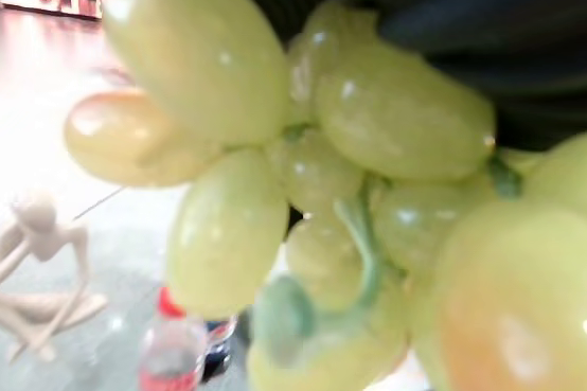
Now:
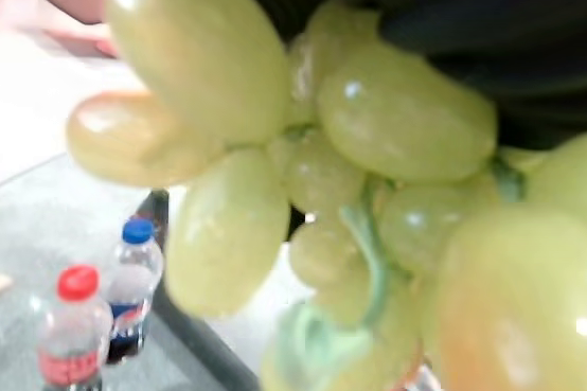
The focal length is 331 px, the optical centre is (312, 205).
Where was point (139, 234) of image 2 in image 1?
hidden
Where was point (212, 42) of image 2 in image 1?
moved
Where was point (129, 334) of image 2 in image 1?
[218, 351]
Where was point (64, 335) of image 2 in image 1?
[163, 354]
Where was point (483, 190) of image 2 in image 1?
moved
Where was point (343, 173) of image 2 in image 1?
moved
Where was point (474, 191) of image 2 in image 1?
moved
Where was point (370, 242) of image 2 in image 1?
moved
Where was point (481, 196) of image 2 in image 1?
moved
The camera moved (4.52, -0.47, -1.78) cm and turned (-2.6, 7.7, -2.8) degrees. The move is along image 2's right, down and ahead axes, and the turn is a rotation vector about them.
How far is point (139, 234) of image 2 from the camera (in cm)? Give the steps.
In image 1: hidden, so can't triangulate
Depth: about 34.9 cm
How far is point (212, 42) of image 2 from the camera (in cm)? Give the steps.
In image 1: it moved, so can't triangulate
Depth: about 6.0 cm
